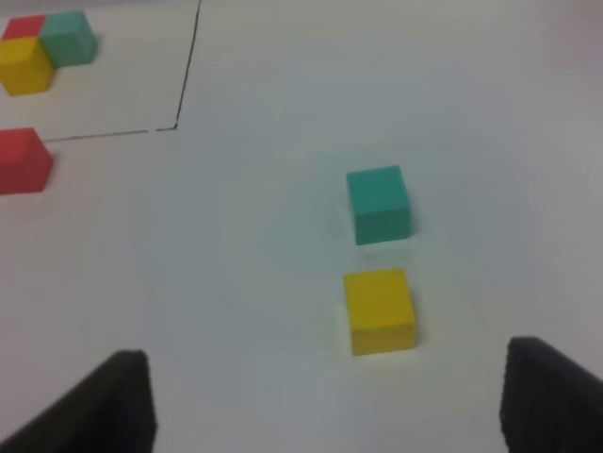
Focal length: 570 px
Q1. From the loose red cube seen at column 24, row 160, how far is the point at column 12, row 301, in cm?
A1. 10.8cm.

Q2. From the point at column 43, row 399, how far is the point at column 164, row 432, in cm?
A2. 8.2cm.

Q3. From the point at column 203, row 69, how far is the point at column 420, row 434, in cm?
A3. 37.7cm.

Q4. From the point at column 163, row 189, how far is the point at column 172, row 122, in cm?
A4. 7.2cm.

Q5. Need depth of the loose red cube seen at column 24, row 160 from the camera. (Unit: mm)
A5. 441mm.

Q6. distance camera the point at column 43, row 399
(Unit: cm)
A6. 35.9cm.

